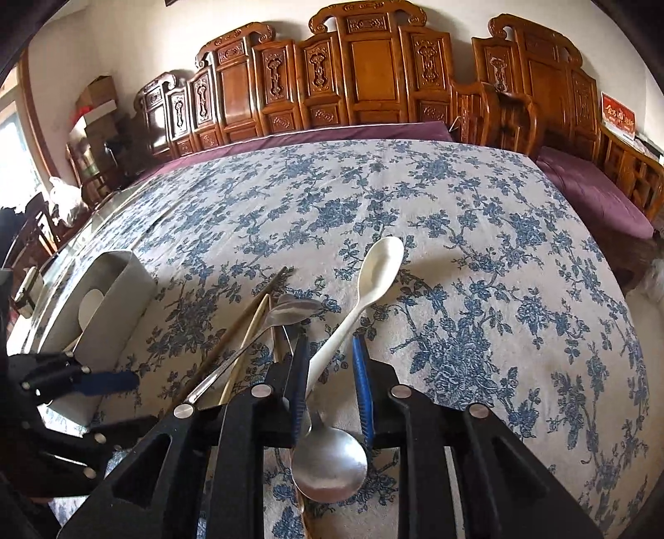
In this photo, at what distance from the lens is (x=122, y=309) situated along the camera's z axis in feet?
0.658

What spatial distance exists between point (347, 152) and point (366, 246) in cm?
27.4

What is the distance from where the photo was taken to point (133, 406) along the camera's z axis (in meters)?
0.155

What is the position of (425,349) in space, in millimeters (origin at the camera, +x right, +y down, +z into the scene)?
(65, 48, 163)

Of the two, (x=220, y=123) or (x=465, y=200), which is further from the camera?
(x=220, y=123)

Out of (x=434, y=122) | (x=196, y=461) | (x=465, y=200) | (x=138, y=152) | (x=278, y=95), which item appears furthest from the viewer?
(x=138, y=152)

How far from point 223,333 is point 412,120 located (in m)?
1.093

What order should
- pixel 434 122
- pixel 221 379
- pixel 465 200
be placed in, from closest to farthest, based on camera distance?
pixel 221 379 < pixel 465 200 < pixel 434 122

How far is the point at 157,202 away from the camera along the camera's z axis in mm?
469

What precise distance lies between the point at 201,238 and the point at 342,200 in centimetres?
19.4

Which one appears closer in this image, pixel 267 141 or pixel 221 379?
pixel 221 379

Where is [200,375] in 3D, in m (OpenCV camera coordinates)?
(-0.103, 0.076, 0.173)

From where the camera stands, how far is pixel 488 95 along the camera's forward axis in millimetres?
374

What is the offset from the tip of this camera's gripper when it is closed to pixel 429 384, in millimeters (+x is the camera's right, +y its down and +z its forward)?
(62, 30, 16)

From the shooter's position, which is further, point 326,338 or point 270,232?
point 270,232

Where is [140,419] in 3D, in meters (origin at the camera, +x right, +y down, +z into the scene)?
(-0.125, 0.092, 0.114)

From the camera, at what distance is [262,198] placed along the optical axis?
0.350m

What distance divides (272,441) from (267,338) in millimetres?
128

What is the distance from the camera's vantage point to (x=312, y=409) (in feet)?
0.485

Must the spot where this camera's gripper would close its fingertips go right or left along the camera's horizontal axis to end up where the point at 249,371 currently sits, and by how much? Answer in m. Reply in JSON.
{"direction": "left", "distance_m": 0.060}

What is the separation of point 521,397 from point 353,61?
4.011 ft

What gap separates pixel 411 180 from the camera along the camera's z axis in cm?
32.2

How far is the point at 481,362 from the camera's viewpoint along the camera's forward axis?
0.147 m

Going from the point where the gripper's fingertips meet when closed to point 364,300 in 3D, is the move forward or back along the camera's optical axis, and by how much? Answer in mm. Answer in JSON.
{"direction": "forward", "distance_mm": 68}

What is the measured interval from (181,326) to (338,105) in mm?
1109

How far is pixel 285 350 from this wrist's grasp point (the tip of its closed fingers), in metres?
0.064

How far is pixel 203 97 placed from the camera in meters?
1.039
